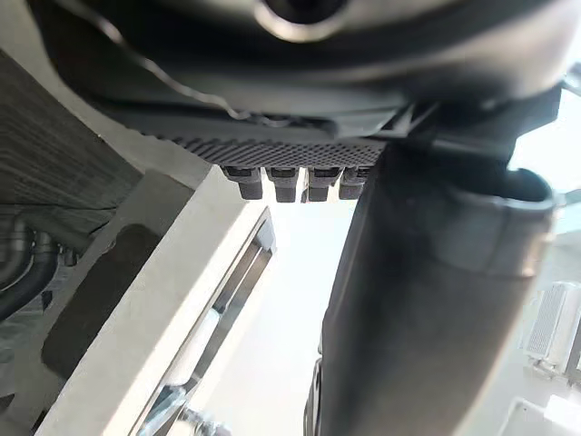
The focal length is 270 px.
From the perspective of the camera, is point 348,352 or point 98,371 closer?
point 348,352

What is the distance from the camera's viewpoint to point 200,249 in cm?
28.9

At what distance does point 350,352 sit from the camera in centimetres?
6.1

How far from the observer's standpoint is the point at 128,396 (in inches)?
10.39

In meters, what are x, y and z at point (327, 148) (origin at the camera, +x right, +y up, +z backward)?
(0.006, 0.023, -0.072)

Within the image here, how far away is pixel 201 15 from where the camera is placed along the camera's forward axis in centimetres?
3.9

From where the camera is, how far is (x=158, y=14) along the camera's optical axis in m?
0.039

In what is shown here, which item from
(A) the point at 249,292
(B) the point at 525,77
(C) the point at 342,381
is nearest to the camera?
(B) the point at 525,77

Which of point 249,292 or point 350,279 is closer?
point 350,279

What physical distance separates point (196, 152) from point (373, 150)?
0.051 metres

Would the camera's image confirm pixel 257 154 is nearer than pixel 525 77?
No

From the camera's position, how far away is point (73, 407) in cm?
25.1

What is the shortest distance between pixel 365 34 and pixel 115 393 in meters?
0.341

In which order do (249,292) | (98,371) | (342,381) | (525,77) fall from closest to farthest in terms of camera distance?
(525,77) < (342,381) < (98,371) < (249,292)

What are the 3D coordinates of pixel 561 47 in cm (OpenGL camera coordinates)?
(3.7, 2.7, -3.8)

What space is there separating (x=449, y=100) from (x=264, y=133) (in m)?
0.037

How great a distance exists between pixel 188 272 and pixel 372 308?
0.267m

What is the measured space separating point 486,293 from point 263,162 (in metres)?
0.069

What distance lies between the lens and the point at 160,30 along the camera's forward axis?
0.039 m

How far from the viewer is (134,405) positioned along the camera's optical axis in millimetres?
294

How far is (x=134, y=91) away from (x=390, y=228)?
0.052 m

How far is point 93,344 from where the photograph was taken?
0.864ft

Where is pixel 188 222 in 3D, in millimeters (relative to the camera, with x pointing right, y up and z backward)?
(-125, 12, -292)
